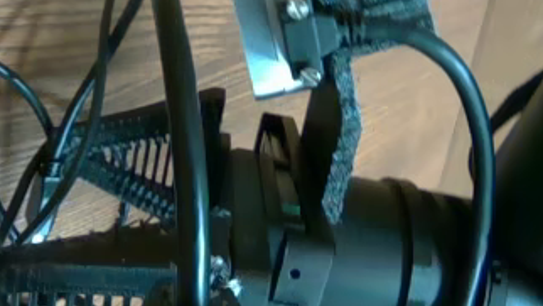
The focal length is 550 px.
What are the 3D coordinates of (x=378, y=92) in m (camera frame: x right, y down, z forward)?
(0.107, -0.063, 0.574)

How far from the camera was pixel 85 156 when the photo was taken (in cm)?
22.3

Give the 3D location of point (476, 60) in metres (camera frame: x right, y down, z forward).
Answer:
(0.282, -0.131, 0.798)

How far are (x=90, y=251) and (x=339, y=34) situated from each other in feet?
0.277

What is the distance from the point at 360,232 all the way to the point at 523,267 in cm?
5.0

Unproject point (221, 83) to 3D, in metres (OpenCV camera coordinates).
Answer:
(-0.034, -0.047, 0.366)

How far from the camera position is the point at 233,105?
1.263 feet

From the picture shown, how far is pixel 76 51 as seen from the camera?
262mm

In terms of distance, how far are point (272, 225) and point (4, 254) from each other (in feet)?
0.229

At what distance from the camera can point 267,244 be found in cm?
14.0

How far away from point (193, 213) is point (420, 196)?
0.121 meters

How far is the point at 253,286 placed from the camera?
0.443 feet

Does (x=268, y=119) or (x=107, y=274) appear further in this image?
(x=268, y=119)

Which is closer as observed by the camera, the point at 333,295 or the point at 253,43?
the point at 253,43

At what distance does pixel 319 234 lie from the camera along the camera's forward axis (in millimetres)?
146

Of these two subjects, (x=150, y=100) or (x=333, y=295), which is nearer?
(x=333, y=295)

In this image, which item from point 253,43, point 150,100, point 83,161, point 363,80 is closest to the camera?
point 253,43

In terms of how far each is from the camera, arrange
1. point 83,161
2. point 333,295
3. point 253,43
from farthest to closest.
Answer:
point 83,161, point 333,295, point 253,43

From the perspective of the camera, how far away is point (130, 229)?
0.138m

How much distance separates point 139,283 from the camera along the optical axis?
0.128m

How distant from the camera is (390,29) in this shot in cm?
14.6

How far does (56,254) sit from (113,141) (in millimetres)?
95
